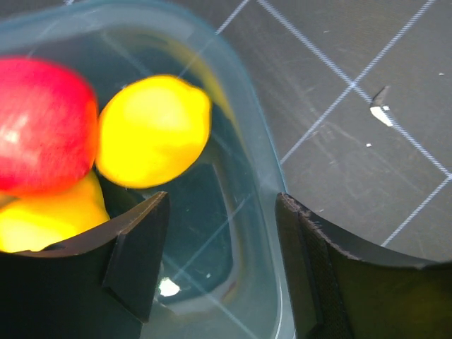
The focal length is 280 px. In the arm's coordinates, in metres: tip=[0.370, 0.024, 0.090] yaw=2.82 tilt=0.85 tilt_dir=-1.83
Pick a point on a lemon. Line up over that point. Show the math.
Lemon: at (154, 123)
Spot straight below the gripper: (231, 188)
Offset right in the image: about -0.041 m
Offset up in the image: about 0.044 m
Image right, in the arm's axes = (cos(yaw), sin(yaw)) = (cos(2.82), sin(2.82)) = (-0.949, 0.316)
Image up, in the arm's axes = (-sin(yaw), cos(yaw)) = (-0.316, -0.949)
Move = offset right * image right + offset up * image up = -0.041 * (-0.949, 0.316) + 0.044 * (-0.316, -0.949) = (0.025, -0.055) m
Target = tip + move = (0.370, 0.024) + (0.025, -0.055) = (0.395, -0.031) m
Distance to move = sqrt(0.025^2 + (-0.055)^2) = 0.060 m
Already lined up (within 0.02 m)? 0.060 >= 0.02, so no
